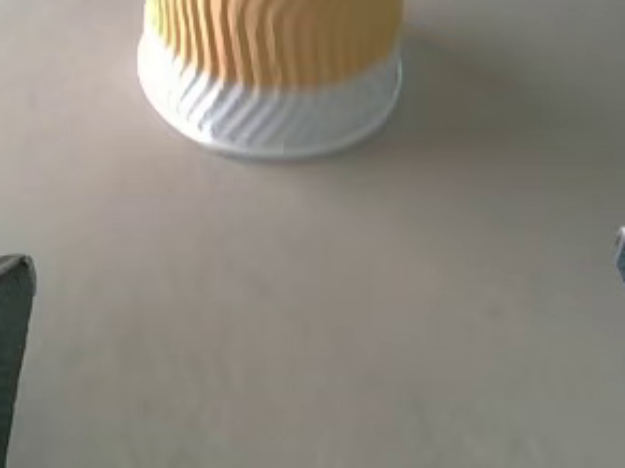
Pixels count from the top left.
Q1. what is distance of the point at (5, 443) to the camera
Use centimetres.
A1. 8.8

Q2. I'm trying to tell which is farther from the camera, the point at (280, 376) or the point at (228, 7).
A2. point at (228, 7)

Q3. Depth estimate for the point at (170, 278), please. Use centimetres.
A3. 17.8

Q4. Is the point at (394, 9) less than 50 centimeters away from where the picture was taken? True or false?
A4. true

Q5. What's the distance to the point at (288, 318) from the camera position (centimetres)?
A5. 17.4

